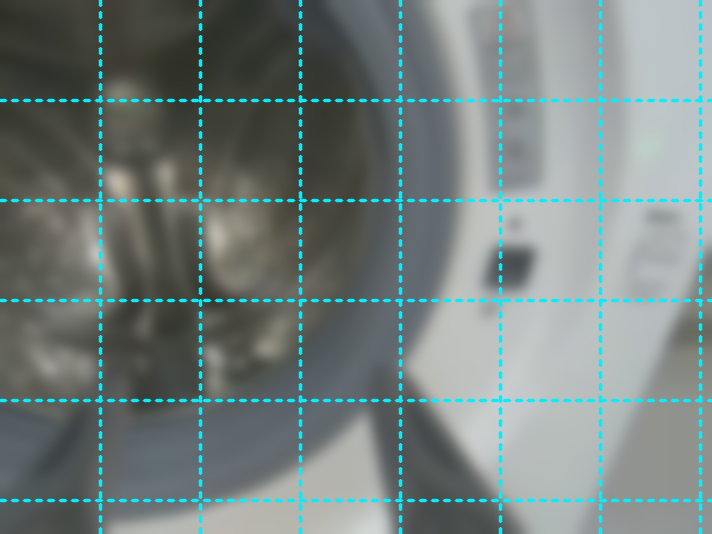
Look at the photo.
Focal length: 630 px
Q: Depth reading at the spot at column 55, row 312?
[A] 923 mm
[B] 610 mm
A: B
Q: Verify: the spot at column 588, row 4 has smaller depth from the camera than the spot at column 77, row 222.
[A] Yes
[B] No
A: A
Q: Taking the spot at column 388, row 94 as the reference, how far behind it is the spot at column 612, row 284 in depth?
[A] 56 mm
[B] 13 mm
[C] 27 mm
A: A
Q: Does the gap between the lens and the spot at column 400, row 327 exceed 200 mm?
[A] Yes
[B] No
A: A
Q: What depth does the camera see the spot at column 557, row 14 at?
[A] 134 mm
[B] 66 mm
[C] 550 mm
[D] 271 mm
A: D
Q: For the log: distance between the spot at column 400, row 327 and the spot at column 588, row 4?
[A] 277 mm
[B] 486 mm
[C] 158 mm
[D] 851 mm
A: C
